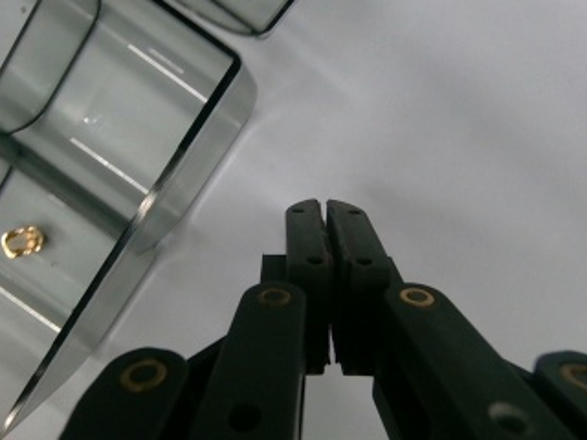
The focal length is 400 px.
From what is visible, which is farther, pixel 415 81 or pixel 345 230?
pixel 415 81

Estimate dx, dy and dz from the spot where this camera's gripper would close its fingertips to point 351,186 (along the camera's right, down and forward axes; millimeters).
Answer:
(12, -18, 22)

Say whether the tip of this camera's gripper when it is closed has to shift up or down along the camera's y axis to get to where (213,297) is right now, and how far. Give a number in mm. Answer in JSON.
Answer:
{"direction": "down", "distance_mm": 22}

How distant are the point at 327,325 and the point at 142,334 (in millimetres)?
95

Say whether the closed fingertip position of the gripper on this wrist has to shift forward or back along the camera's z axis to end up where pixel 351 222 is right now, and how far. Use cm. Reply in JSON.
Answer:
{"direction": "back", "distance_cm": 2.1}

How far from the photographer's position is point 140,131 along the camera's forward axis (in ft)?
0.445

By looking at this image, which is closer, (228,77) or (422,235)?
(228,77)

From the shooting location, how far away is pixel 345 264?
0.078 metres

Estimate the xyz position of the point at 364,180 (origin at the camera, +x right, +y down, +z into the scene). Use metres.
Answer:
(0.024, -0.013, 0.134)

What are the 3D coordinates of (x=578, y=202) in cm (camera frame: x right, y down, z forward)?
(9.4, -0.6, 13.1)

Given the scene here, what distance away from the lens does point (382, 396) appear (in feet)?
0.244

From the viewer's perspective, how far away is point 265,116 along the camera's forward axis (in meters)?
0.133

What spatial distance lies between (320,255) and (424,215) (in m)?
0.067

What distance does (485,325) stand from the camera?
0.139 meters

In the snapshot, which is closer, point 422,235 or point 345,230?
point 345,230

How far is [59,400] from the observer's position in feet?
0.501

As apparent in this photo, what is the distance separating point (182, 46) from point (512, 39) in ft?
0.347

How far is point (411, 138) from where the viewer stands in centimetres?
13.1

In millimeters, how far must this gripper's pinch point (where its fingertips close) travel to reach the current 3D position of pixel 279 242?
29

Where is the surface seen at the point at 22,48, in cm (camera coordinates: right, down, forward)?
(-9.2, -5.8, 13.3)

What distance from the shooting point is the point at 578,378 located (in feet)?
0.178

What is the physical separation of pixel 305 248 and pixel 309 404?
9.0 cm

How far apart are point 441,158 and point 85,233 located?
126mm

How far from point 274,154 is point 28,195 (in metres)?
0.090

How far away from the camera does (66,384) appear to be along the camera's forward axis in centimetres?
15.1
